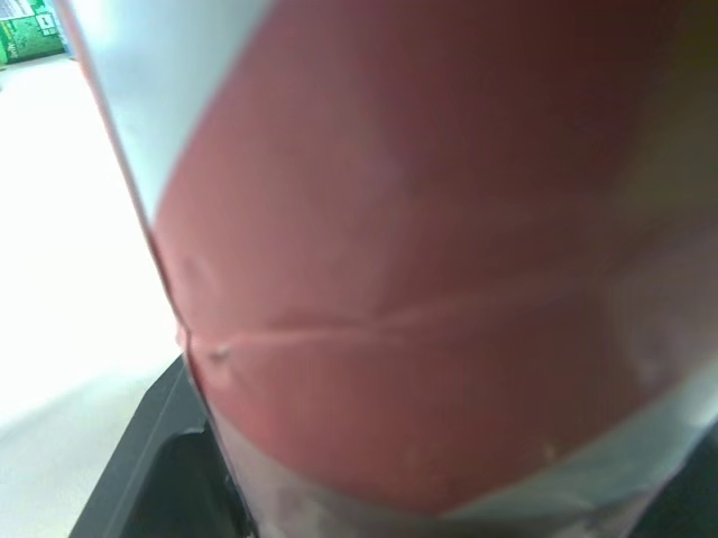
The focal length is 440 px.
Question: If I'm looking through this camera, how far away is the spot at (38, 415)? In cm, please. Use a full sentence.
Answer: Relative to the camera, the spot at (38, 415) sits at a depth of 10.9 cm.

Question: How far is it from the spot at (360, 174) over to the spot at (250, 265)? In cm, please. Use a full sentence.
Answer: The spot at (250, 265) lies at a distance from the spot at (360, 174) of about 1.9 cm.

Question: Is the separation between the spot at (358, 321) and the camera under 7.8 cm?
Answer: Yes

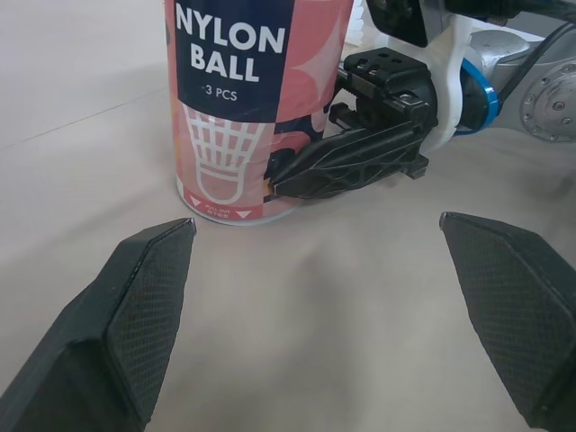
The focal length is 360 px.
Question: If I'm looking through this camera, how far away is the spot at (183, 35)? In cm, please. Use a full sentence.
Answer: Relative to the camera, the spot at (183, 35) sits at a depth of 11.9 cm.

Question: How far is it from the spot at (256, 247) over to the spot at (373, 413)? In cm, please. Use a full sentence.
Answer: The spot at (373, 413) lies at a distance from the spot at (256, 247) of about 8.4 cm.

Question: Is the separation between the spot at (213, 148) and the camera under 30 cm?
Answer: Yes

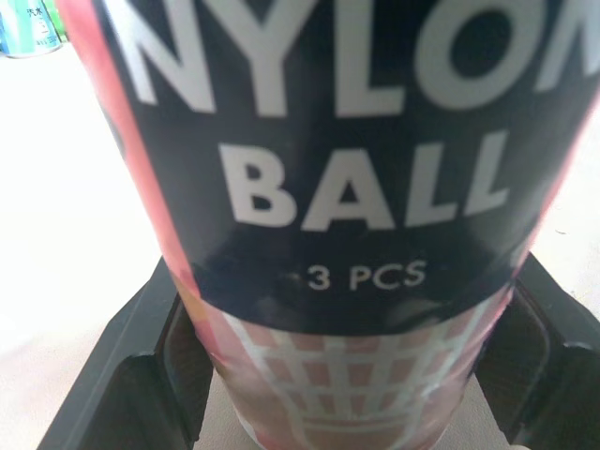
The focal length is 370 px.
Question: If I'm looking through this camera, how far away is the spot at (436, 360)? In cm, please. Use a full sentence.
Answer: Relative to the camera, the spot at (436, 360) sits at a depth of 5.6 cm.

Question: How far is it from the spot at (194, 352) over to the spot at (461, 90)? In cm, please. Use a full sentence.
Answer: The spot at (461, 90) lies at a distance from the spot at (194, 352) of about 5.9 cm.

Question: Is the separation between the spot at (352, 414) and the camera under 3 cm?
Answer: No

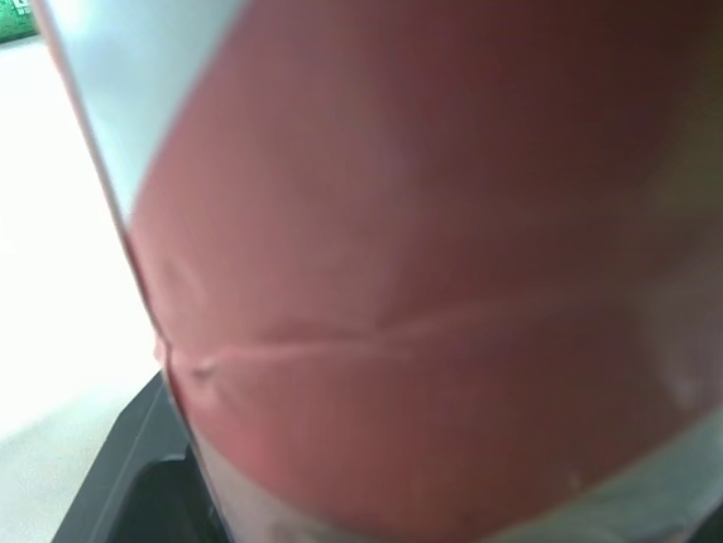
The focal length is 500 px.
Question: If I'm looking through this camera, how far away is the spot at (363, 62)? In cm, please. Use a full sentence.
Answer: Relative to the camera, the spot at (363, 62) sits at a depth of 4.9 cm.

Question: How far is it from the spot at (467, 393) over to the spot at (358, 453)? In cm, please. Use a full sentence.
Answer: The spot at (358, 453) lies at a distance from the spot at (467, 393) of about 1.6 cm.

Question: Is the separation between the spot at (541, 374) and the camera under 3 cm?
Answer: No

